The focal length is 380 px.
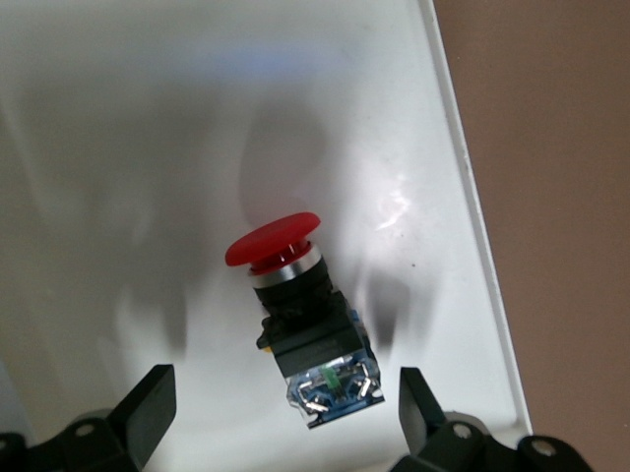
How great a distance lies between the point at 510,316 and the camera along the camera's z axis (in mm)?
314

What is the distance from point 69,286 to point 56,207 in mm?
35

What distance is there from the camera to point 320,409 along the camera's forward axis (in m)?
0.15

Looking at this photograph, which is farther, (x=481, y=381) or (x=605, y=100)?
(x=605, y=100)

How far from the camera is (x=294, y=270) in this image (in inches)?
5.39

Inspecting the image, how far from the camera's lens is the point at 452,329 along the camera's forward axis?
0.559 feet

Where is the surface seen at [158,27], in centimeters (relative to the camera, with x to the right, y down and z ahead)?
(-6.2, -8.3, 14.8)

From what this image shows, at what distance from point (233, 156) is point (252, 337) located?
3.11 inches

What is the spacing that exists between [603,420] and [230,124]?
15.43 inches

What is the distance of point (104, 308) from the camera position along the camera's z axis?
16.7 cm

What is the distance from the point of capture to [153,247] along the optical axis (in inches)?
6.42

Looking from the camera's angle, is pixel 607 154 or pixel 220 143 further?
pixel 607 154

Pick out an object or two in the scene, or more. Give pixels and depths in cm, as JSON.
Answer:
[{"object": "white drawer floor", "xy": [138, 147], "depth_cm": 15.6}, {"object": "button", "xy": [295, 305], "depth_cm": 14.0}]

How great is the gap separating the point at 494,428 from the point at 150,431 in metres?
0.15

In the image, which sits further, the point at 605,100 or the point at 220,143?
the point at 605,100

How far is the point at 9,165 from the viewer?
155 mm

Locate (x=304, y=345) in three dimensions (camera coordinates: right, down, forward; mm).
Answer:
(-5, 40, 141)

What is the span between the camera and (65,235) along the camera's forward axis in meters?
0.16
